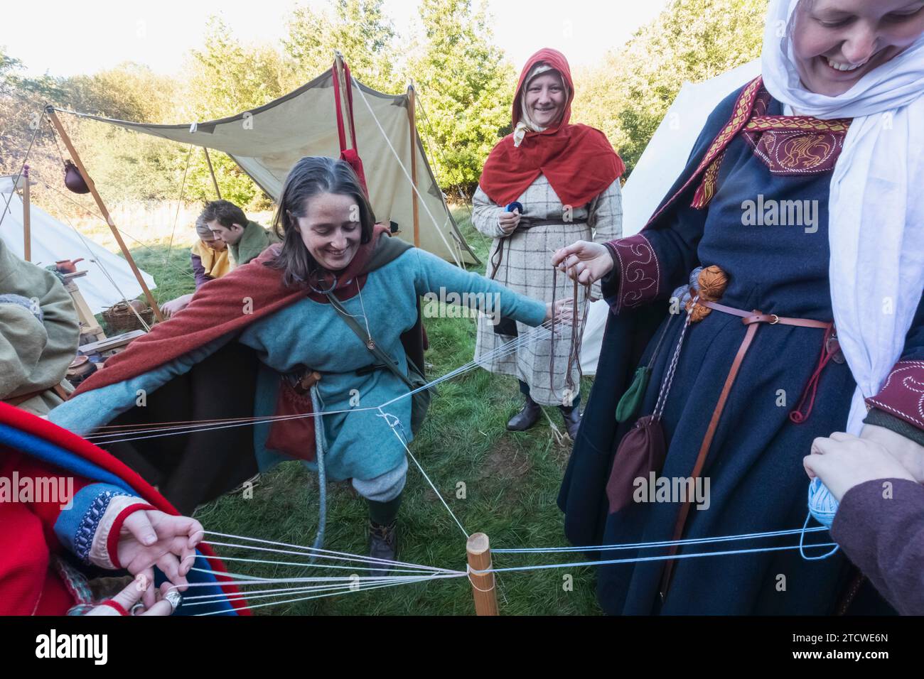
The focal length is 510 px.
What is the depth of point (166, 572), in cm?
82.9
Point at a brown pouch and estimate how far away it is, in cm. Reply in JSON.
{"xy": [636, 460], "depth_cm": 99.0}
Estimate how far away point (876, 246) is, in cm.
75.0
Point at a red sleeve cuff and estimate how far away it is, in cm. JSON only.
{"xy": [634, 272], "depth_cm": 103.4}
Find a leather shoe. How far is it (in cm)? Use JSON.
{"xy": [382, 545], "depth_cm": 154.0}
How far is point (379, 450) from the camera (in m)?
1.374
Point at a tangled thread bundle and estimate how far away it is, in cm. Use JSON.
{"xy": [707, 291], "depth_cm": 95.3}
